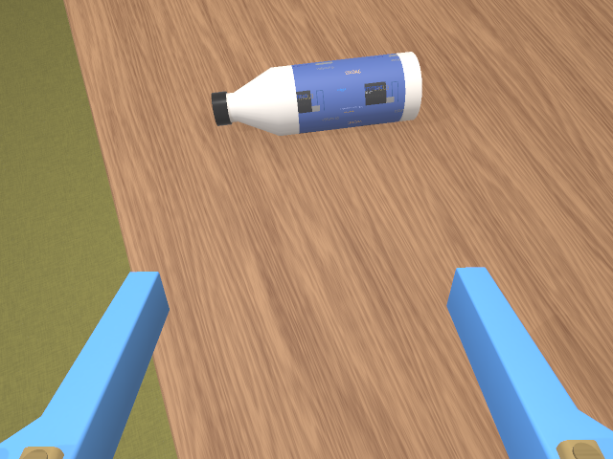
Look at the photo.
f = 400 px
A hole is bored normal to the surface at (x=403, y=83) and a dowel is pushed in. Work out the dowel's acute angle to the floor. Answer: 56°
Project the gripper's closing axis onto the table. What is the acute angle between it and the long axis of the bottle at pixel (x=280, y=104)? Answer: 7°
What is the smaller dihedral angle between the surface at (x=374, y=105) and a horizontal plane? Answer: 65°
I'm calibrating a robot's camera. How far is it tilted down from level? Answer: 67°
